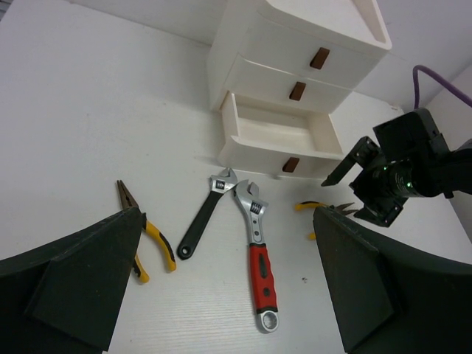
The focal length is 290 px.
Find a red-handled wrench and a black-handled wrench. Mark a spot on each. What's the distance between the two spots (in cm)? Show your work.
Red-handled wrench: pixel (246, 193), depth ≈ 51.0 cm
Black-handled wrench: pixel (223, 182), depth ≈ 50.7 cm
Difference in the image plane ≈ 4.5 cm
Depth difference = 51.0 − 50.7 = 0.3 cm
Straight-line distance = √(difference in the image plane² + depth difference²) = √(4.5² + 0.3²) = 4.5 cm
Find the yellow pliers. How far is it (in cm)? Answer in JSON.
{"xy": [153, 231], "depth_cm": 41.2}
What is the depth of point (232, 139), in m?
0.49
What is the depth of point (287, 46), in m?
0.47
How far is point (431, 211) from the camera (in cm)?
70.8
